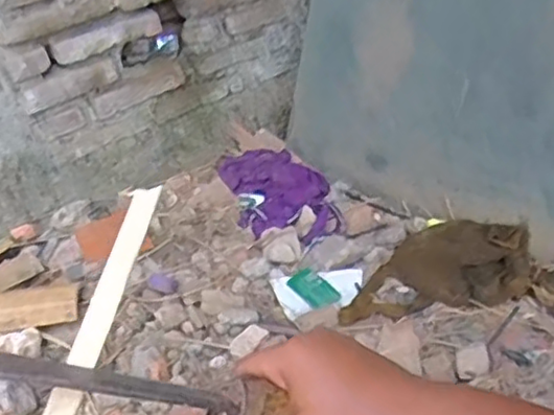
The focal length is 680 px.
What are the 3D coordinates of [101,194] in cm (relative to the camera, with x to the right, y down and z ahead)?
(-37.0, -2.7, 143.5)

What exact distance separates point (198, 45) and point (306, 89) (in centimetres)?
25.9

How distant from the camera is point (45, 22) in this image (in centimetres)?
126.8

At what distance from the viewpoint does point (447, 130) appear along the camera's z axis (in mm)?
1255

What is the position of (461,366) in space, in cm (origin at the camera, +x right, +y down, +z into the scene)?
(27.1, 23.3, 99.7)

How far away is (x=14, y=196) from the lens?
133.7 cm

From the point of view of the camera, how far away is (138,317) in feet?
3.850

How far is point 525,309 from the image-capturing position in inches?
43.04

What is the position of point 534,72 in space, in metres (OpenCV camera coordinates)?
(0.445, -0.233, 1.165)

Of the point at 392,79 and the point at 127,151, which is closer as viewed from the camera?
the point at 392,79

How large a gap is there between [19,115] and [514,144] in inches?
36.10

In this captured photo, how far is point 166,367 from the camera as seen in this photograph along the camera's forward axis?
1067 mm

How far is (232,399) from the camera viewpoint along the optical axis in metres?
0.413

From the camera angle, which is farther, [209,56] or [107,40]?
[209,56]

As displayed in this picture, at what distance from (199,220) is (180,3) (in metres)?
0.472

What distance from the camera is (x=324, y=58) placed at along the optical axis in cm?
141.9

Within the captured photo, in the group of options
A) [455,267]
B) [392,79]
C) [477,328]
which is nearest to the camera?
[477,328]

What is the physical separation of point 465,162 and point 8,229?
0.894 metres

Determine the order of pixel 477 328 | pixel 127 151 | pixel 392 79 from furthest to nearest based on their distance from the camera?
1. pixel 127 151
2. pixel 392 79
3. pixel 477 328

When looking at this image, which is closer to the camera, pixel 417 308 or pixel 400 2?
pixel 417 308

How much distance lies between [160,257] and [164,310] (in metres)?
0.166

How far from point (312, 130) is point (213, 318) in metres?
0.537

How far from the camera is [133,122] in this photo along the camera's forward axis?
1454 mm
